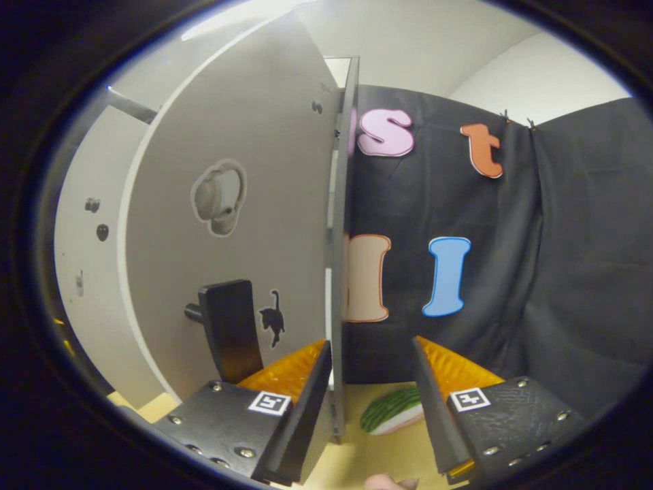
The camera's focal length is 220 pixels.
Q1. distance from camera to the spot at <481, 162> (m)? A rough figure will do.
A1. Approximately 0.61 meters.

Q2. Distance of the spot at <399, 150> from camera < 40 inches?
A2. Yes.

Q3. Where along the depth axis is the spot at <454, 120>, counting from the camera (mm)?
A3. Approximately 625 millimeters.

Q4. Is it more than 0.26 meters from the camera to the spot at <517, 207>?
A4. Yes.

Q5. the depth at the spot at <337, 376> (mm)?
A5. Approximately 283 millimeters.

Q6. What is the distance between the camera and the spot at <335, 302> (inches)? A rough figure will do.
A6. Approximately 11 inches.

